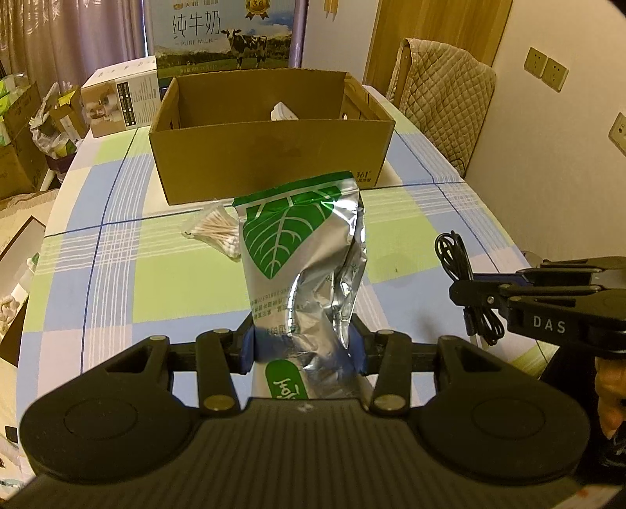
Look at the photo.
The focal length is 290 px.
Q: Is the spot at pixel 75,127 more than 40 centimetres from where the picture was taken?
A: Yes
Q: distance the spot at pixel 89,333 and the spot at pixel 556,242
No need to be exact. Answer in a sentence.
A: A string stretched from the spot at pixel 89,333 to the spot at pixel 556,242 would measure 113 centimetres.
Q: How far off is the spot at pixel 272,229 from the spot at pixel 200,241? No need to be exact. Answer in a sentence.
A: distance from the spot at pixel 200,241 to the spot at pixel 272,229 is roughly 26 centimetres
Q: Estimate depth: the spot at pixel 200,241. No need to be exact. Answer in a sentence.
A: Looking through the camera, the spot at pixel 200,241 is about 37 centimetres away.
